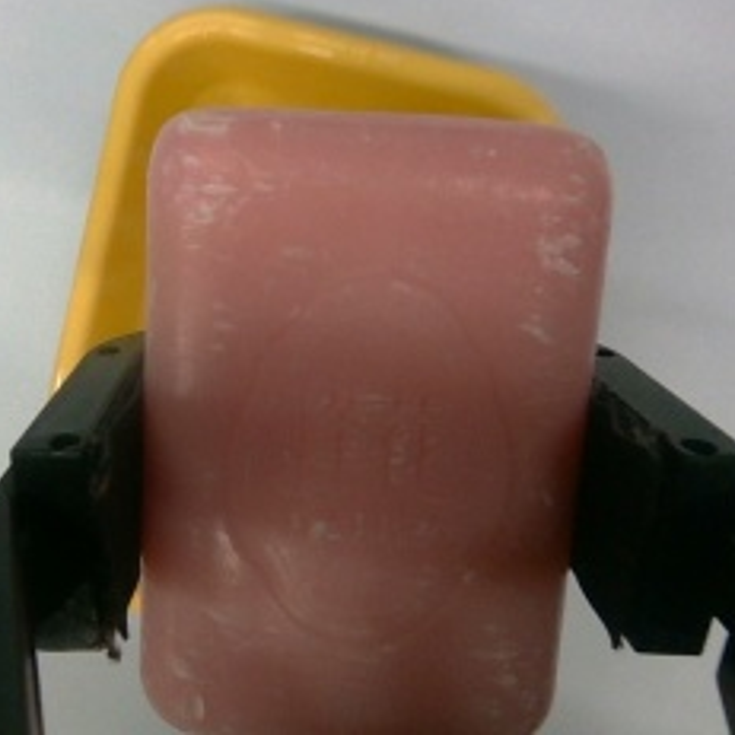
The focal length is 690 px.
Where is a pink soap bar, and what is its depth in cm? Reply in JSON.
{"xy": [377, 243], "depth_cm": 6.5}
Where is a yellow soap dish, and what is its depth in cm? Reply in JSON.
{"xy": [227, 58], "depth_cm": 14.1}
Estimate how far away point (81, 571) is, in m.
0.066
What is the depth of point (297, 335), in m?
0.067
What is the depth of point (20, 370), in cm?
18.8
